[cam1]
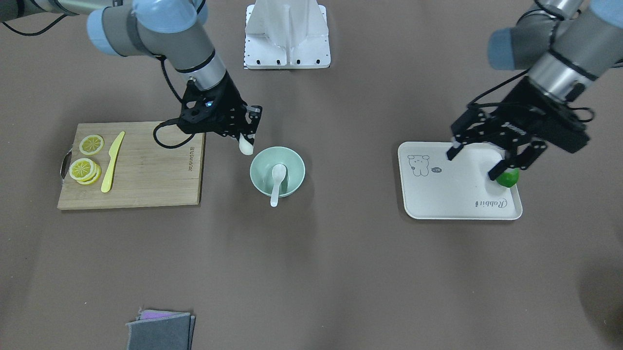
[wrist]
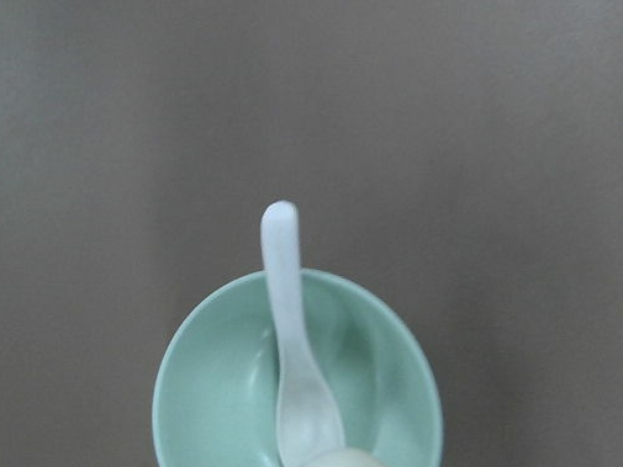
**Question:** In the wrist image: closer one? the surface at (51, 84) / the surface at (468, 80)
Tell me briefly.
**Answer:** The closer one is the surface at (468, 80).

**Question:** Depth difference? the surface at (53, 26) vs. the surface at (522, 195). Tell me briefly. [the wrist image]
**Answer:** Approximately 10.5 cm.

